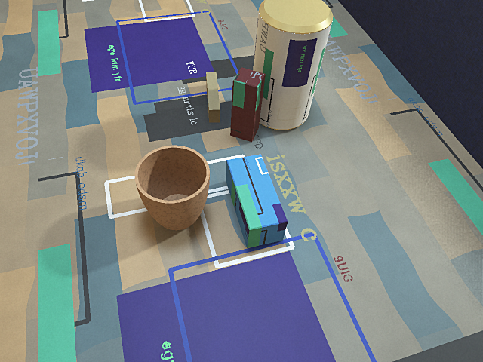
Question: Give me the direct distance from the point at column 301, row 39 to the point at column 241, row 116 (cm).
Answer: approx. 9.3 centimetres

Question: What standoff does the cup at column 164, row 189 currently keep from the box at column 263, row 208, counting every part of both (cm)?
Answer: approx. 2.3 centimetres

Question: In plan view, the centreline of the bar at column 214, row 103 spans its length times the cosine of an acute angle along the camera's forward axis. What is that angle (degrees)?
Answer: approx. 10 degrees

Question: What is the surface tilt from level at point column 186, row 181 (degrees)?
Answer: approx. 76 degrees

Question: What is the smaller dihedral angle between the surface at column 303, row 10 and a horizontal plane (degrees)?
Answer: approx. 0 degrees

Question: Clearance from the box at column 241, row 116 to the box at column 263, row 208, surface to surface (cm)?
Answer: approx. 4.3 centimetres

